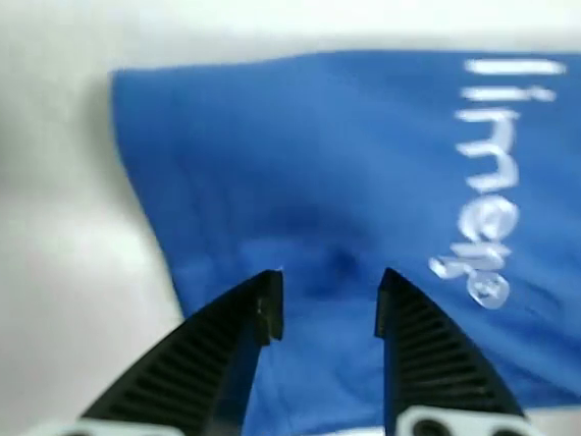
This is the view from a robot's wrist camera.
Does the gap between the lens and the spot at pixel column 374, row 139 exceed 180 mm?
nope

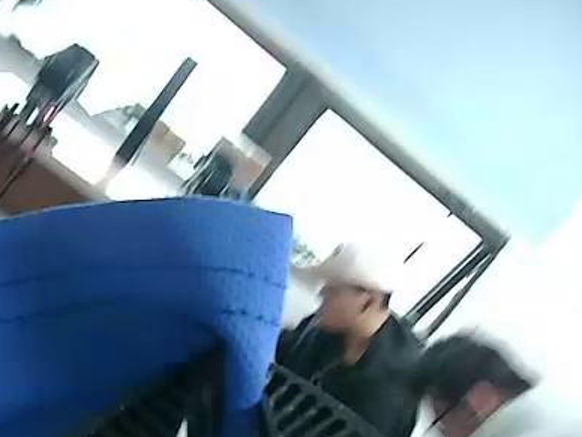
Does the gap between the lens and the spot at pixel column 546, row 256 exceed 1000 mm?
yep

